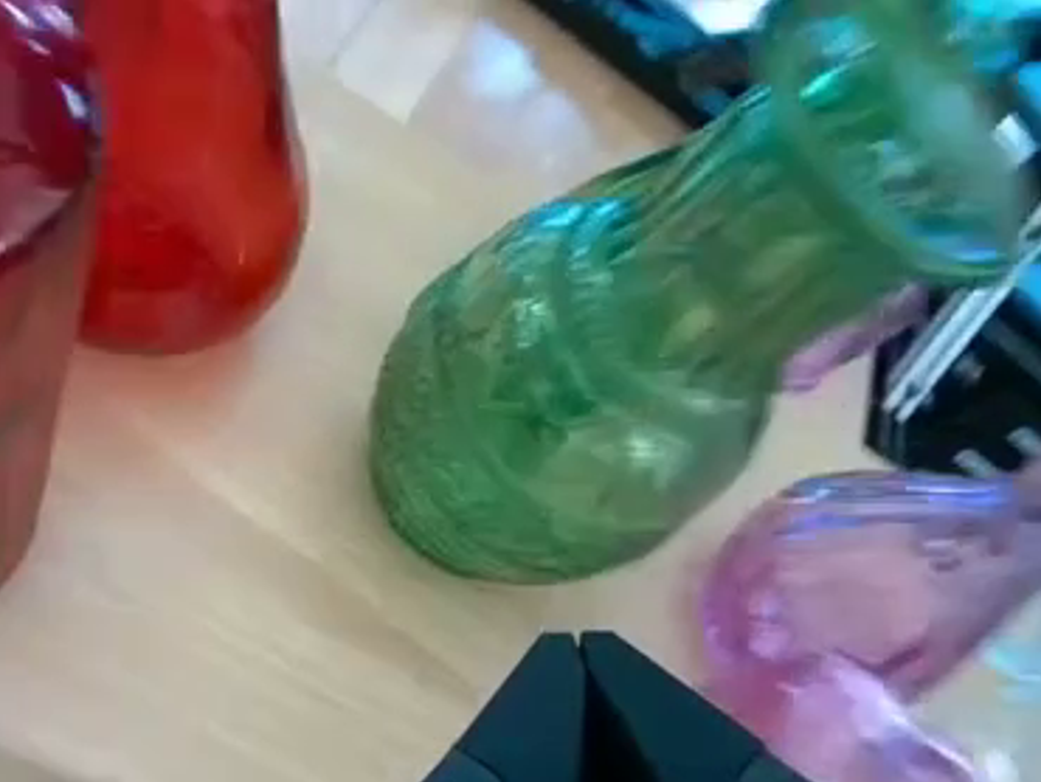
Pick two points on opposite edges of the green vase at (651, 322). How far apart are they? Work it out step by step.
Physical span ≈ 13.5 cm
Opposite edges: (393, 526), (975, 68)
Span in pixels = √((975 − 393)² + (526 − 68)²) = 741 px
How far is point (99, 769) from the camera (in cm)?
16.9
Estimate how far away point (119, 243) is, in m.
0.165
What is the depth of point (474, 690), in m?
0.211
